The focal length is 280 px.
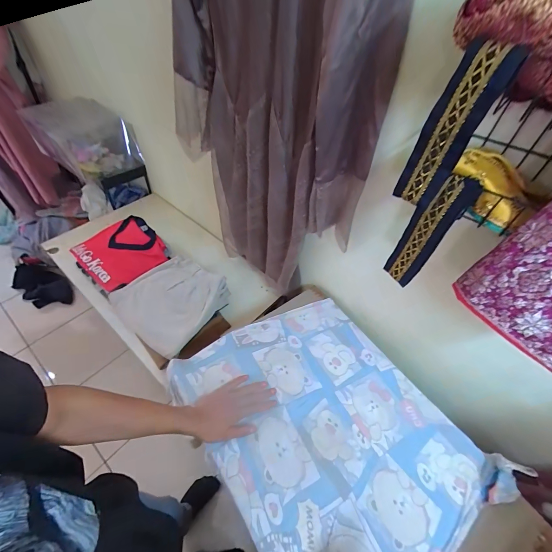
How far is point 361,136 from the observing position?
49.5 cm

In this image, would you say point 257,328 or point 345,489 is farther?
point 257,328

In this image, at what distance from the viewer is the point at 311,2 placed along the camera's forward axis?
15.32 inches

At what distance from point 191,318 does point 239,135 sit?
1.700 ft

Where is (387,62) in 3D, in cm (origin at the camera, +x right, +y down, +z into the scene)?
(16.5, -31.6, 40.8)

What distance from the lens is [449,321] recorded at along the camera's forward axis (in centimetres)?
78.8

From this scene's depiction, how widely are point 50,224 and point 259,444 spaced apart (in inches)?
81.76

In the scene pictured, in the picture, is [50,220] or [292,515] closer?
[292,515]

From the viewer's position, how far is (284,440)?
0.590 meters

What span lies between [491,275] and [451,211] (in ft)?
0.359

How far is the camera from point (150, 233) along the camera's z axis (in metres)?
1.012

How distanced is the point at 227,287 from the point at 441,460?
0.710 m

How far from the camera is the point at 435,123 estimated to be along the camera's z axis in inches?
12.36

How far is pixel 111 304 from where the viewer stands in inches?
35.02

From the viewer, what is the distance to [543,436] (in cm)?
67.4

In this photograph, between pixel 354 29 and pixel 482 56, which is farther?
pixel 354 29

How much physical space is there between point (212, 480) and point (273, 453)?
2.979ft

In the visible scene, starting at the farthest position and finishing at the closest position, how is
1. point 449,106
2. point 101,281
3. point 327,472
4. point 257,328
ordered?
point 101,281
point 257,328
point 327,472
point 449,106

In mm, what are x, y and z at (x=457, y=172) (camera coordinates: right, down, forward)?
(231, -132, 350)

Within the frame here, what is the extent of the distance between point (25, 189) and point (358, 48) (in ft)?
6.868

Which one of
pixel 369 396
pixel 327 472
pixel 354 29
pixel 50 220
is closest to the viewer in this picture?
pixel 354 29

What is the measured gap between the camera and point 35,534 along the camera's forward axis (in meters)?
0.253

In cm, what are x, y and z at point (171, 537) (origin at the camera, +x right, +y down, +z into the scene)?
(-16.6, 41.5, 43.7)
